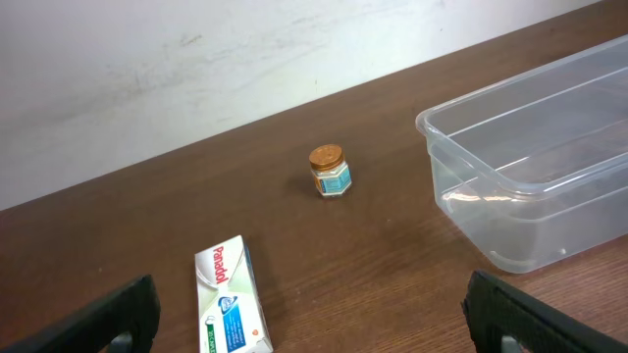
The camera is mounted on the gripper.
What's the grasp width for the small gold-lidded jar? (Unit: cm)
=> 4.1
between the container @ (528, 137) and the small white carton which is further from camera
=> container
Tell me the actual length of the small gold-lidded jar. (Unit: cm)
=> 6.0
From this vantage point, how far off is the small gold-lidded jar? (Unit: cm)
=> 36.1
